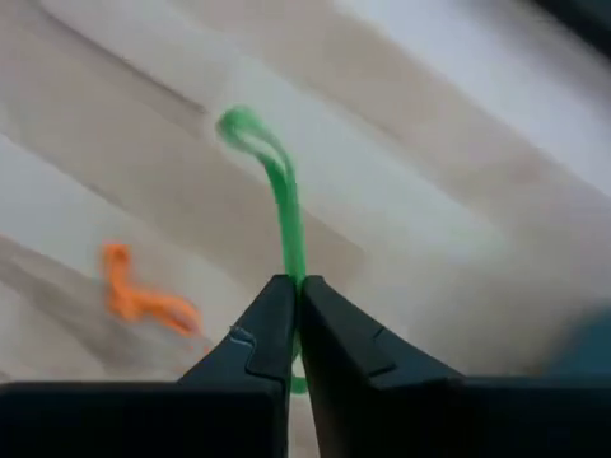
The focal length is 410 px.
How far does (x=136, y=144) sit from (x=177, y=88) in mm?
31

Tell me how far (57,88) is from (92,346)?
0.115 m

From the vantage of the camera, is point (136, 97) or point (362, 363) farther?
point (136, 97)

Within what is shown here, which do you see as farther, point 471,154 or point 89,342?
point 471,154

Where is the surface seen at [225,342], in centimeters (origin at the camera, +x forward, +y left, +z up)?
(6.9, 1.4, -1.9)

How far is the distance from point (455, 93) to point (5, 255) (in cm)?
21.6

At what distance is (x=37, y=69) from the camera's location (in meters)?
0.166

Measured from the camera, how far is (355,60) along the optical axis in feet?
0.629

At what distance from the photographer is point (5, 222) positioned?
16.6 cm

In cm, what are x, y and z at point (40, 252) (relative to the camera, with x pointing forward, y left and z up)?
(17.0, 11.7, -1.0)

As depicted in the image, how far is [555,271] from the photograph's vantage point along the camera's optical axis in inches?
8.43

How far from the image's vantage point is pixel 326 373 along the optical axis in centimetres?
7.9

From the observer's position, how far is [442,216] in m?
0.203

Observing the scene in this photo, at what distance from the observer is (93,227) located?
17.3cm

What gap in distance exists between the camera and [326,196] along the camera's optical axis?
0.630ft

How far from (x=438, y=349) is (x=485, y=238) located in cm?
5.7

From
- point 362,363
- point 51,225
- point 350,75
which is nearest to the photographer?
point 362,363
